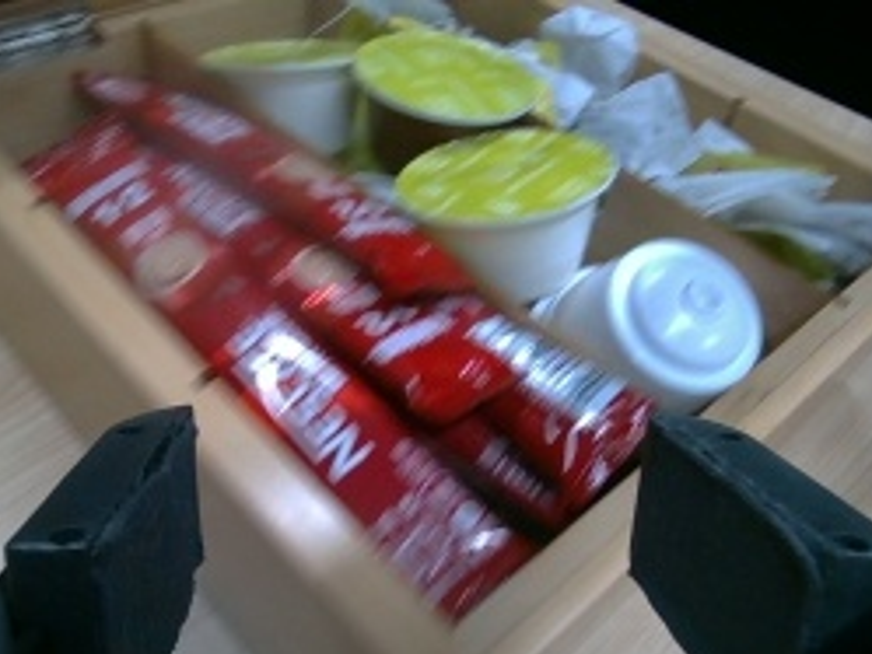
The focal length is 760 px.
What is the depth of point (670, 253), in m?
0.170
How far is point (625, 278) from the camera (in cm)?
16.7
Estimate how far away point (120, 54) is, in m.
0.240
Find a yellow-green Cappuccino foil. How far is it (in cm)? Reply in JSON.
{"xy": [516, 173], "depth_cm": 18.3}
